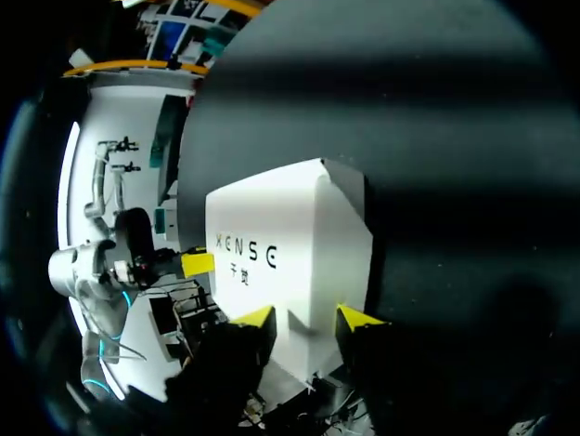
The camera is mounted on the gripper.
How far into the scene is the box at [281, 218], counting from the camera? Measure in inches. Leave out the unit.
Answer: 5
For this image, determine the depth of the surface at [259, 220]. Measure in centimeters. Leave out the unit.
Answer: 14
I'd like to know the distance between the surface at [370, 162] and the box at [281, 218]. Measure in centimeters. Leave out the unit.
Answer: 7
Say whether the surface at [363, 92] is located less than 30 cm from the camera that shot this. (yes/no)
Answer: yes
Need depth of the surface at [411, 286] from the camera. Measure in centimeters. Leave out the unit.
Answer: 10
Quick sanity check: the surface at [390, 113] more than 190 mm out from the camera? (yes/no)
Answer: no
